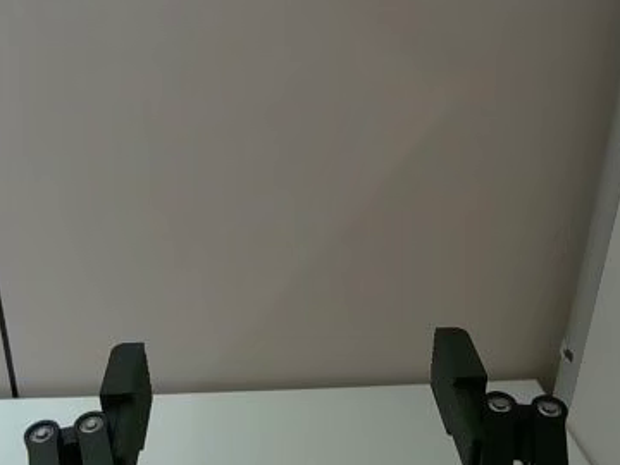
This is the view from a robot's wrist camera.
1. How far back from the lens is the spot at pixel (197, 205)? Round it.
~19 inches.
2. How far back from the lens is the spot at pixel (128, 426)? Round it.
~6 inches.
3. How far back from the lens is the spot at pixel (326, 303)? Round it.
~21 inches.
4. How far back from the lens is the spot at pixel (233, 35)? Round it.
~17 inches.
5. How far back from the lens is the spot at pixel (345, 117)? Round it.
~18 inches.
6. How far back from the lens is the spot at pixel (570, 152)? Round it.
~19 inches.
